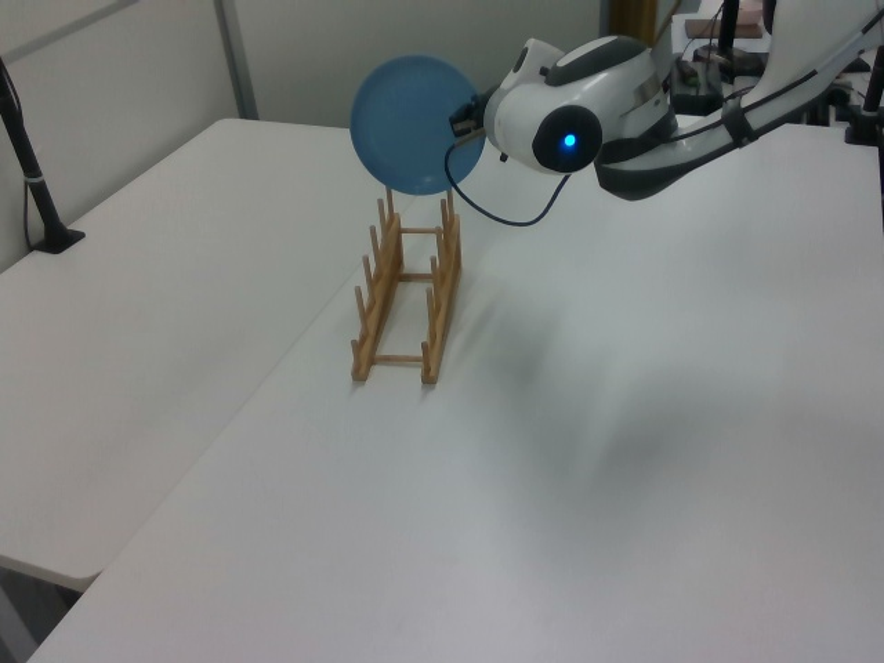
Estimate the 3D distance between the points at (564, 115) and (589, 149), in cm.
4.5
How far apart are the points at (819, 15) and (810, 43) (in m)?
0.027
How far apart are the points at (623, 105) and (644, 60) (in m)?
0.055
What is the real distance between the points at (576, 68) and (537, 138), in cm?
9.4
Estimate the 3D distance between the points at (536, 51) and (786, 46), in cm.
27.3
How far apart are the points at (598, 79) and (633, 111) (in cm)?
5.3
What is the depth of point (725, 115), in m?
0.905
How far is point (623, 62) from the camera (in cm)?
87.9
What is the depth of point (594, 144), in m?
0.864
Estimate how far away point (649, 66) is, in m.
0.895
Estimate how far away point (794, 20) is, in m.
0.812
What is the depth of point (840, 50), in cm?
81.5
